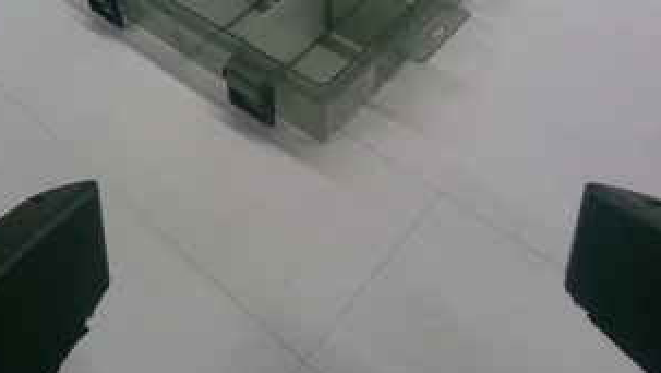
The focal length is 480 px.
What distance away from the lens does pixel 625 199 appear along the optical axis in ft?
0.28

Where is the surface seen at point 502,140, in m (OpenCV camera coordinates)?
(0.080, -0.022, 0.228)

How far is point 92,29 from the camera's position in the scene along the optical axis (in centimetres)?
26.5

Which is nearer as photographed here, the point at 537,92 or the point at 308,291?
the point at 308,291

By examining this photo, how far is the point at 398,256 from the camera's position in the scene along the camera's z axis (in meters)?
0.20

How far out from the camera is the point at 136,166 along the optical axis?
0.712 ft

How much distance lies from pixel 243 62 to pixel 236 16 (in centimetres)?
7.5

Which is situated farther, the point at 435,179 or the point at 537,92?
the point at 537,92

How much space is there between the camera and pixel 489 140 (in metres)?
0.23

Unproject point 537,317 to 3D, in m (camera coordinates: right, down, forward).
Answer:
(0.078, 0.049, 0.186)

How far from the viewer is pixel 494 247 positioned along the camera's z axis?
200mm

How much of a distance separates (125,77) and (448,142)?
6.72 inches

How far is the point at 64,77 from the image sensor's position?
24.5 cm

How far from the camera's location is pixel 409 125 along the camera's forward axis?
0.759 feet

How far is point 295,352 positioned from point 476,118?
13.8 centimetres

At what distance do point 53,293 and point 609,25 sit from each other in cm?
29.8

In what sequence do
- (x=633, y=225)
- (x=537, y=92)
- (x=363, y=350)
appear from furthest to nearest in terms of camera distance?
(x=537, y=92), (x=363, y=350), (x=633, y=225)

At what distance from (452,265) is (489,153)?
0.195ft

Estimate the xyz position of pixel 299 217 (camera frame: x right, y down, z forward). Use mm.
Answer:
(-13, 13, 205)

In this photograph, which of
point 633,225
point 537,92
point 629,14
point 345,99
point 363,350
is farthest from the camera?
point 629,14

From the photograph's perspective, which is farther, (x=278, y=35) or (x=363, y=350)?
(x=278, y=35)

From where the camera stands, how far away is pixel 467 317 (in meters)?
0.19

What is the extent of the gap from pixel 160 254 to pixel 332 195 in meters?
0.08
